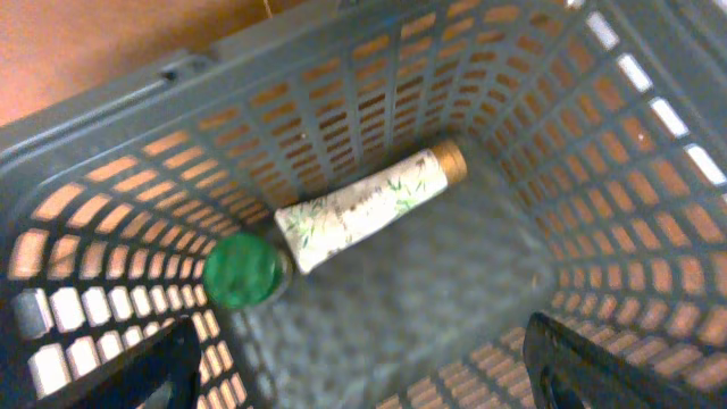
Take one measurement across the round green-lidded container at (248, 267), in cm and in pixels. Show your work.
Actual size ≈ 6.7 cm
Edge pixels: (225, 307), (265, 241)
Size in pixels = √((265 − 225)² + (307 − 241)²) = 77 px
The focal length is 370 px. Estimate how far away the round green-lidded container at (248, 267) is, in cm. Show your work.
Distance = focal length × actual size ÷ size in pixels = 370 × 6.7 ÷ 77 = 32.2 cm
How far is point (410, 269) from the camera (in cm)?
41.0
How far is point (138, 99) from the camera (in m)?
0.183
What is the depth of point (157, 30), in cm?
23.4
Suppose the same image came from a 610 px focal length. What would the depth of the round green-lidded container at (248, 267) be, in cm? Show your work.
Distance = focal length × actual size ÷ size in pixels = 610 × 6.7 ÷ 77 = 53.1 cm
